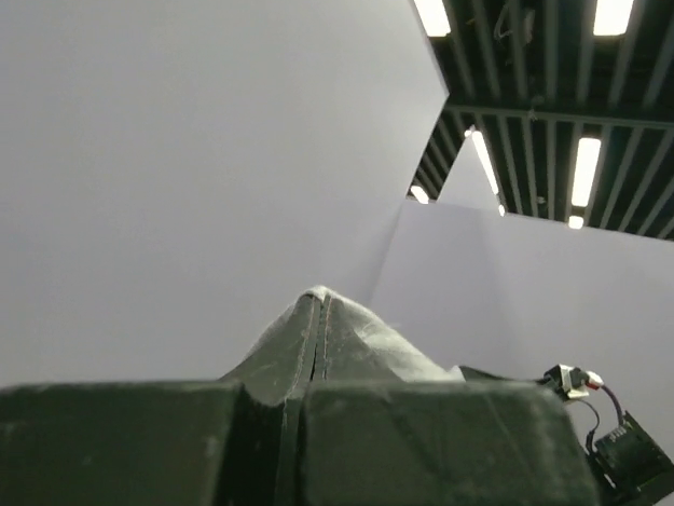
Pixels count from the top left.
<question>Estimate how far from the lens the point at column 229, row 126 is. Use a full sentence.</question>
<answer>Along the camera's viewing axis, the point at column 229, row 126 is 52.3cm out.</answer>
<question>Let me know the depth of the point at column 327, row 37. Use a full sentence.</question>
<answer>The distance from the camera to the point at column 327, row 37 is 64.0cm.</answer>
<question>Checking: how far is the point at column 330, row 152 from my camera right now? Use a full sentence.</question>
<answer>The point at column 330, row 152 is at a depth of 72.1cm.</answer>
<question>Looking at this photo, is the point at column 175, row 42 or the point at column 563, row 235 farther from where the picture was taken? Use a full sentence.</question>
<answer>Comparing the point at column 175, row 42 with the point at column 563, row 235, the object at greater depth is the point at column 563, row 235.</answer>
<question>Checking: how far is the point at column 278, row 340 from my camera right now? Use a full sentence.</question>
<answer>The point at column 278, row 340 is at a depth of 10.0cm.</answer>
